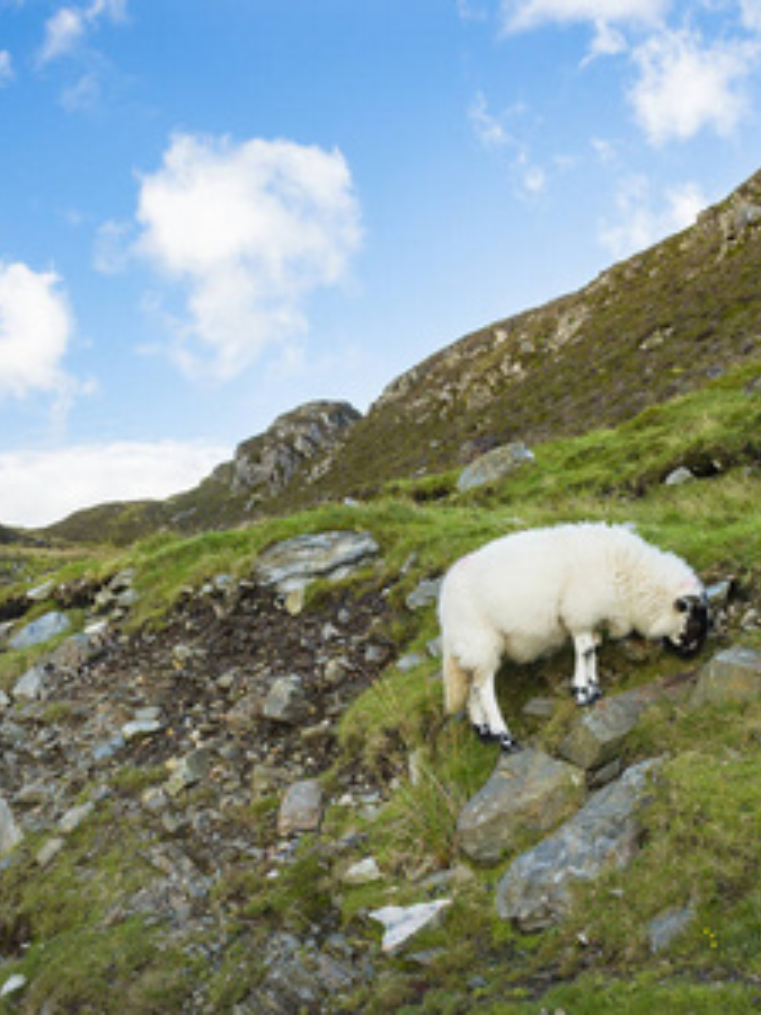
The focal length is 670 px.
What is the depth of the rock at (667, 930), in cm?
414.1
